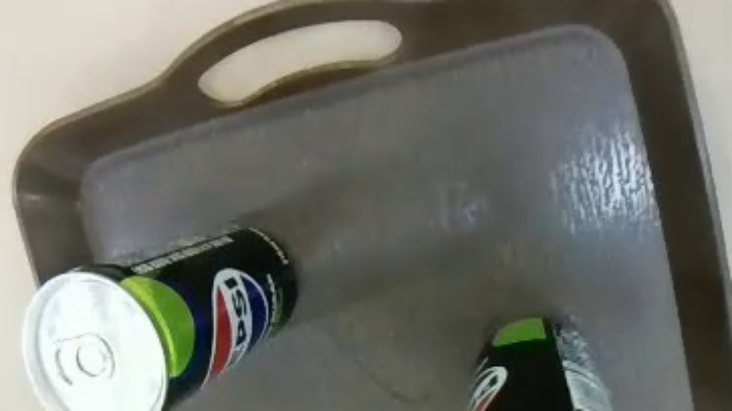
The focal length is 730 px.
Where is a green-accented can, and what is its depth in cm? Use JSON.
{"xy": [124, 339], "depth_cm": 19.1}
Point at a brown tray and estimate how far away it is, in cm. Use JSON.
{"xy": [501, 172], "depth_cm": 28.4}
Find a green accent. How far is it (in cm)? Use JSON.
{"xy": [164, 305], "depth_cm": 19.8}
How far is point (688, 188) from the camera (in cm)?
26.6
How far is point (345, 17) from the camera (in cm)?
25.3
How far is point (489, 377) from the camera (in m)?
0.247
